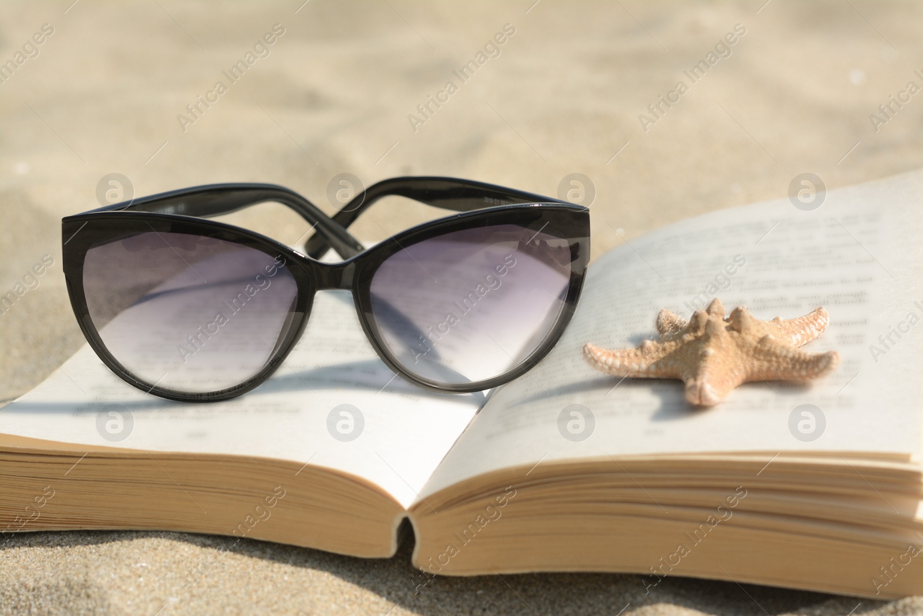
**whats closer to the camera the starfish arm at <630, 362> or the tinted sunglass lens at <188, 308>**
The starfish arm

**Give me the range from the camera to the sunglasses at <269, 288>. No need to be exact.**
26 cm

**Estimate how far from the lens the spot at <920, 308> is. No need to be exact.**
22 cm

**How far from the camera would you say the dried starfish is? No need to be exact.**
21 cm

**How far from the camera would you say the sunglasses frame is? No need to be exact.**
25 cm

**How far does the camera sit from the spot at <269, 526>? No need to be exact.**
22 cm

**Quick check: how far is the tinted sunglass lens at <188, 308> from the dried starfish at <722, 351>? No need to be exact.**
15 cm

